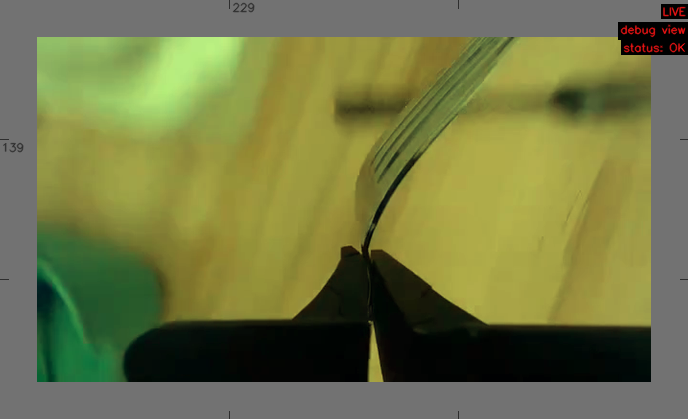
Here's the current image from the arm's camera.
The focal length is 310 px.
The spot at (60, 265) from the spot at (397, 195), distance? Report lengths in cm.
Approx. 18 cm
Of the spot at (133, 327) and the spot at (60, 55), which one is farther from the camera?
The spot at (60, 55)
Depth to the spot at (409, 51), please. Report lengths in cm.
Approx. 20 cm
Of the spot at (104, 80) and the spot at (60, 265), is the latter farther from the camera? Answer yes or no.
No
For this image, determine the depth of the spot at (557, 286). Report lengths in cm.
Approx. 20 cm
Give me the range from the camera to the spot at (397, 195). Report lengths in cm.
Approx. 20 cm
